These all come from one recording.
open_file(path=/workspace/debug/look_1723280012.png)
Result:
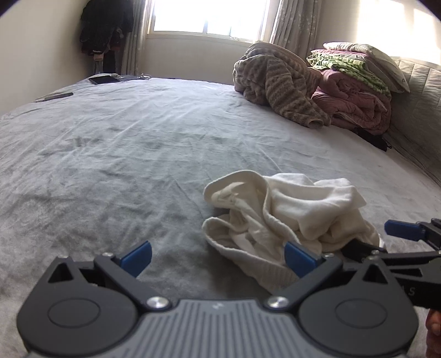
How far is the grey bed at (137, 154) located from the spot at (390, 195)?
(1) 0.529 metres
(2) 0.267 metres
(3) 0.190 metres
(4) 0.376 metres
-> (1)
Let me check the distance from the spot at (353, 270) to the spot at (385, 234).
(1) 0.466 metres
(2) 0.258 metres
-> (2)
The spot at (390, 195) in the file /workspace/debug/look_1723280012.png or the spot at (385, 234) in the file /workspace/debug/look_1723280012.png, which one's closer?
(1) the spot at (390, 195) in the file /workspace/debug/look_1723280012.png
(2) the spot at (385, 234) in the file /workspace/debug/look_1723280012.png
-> (2)
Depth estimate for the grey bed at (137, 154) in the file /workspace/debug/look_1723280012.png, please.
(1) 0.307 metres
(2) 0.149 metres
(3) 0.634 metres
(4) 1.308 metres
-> (1)
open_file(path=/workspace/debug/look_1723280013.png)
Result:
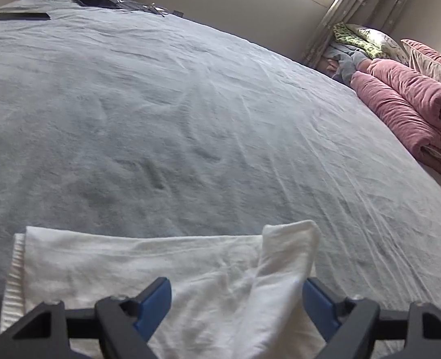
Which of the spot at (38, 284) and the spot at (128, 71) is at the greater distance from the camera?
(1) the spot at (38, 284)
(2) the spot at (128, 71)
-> (2)
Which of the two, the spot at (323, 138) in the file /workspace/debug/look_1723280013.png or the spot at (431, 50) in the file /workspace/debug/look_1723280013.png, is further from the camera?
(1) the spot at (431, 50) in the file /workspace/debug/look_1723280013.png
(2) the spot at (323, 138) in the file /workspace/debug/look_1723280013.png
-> (1)
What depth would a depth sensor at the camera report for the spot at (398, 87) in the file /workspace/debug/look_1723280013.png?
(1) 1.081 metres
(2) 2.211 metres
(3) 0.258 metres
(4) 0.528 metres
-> (1)
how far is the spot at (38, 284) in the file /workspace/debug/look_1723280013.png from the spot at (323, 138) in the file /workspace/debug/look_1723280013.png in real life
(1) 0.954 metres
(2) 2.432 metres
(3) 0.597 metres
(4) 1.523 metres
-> (3)
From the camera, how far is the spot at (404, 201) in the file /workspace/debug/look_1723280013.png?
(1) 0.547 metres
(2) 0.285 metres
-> (1)
